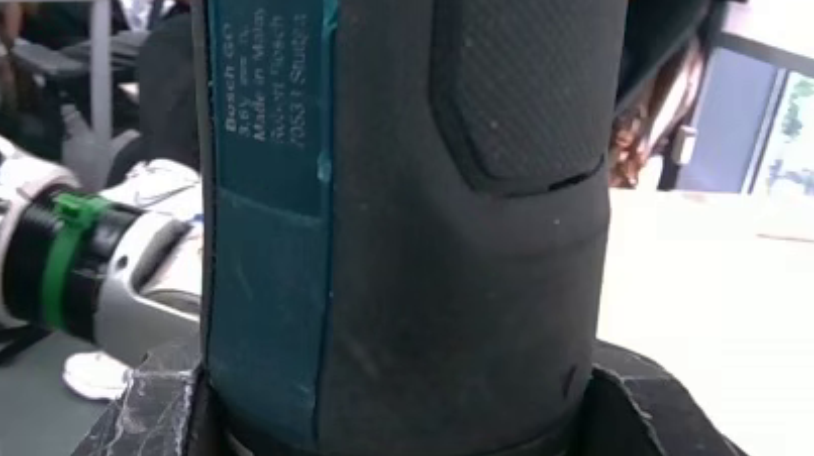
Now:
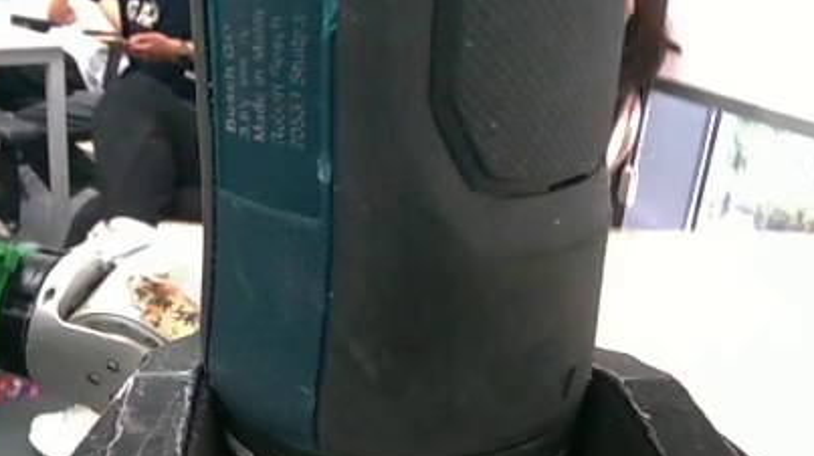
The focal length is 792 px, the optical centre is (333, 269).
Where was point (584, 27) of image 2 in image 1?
on the gripper
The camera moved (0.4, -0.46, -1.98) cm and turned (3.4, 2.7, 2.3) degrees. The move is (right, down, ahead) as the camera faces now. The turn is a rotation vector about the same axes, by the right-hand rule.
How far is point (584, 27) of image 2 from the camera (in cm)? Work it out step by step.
Match in image 1: it moves with the camera, so can't triangulate
Depth by eye ≈ 6.1 cm
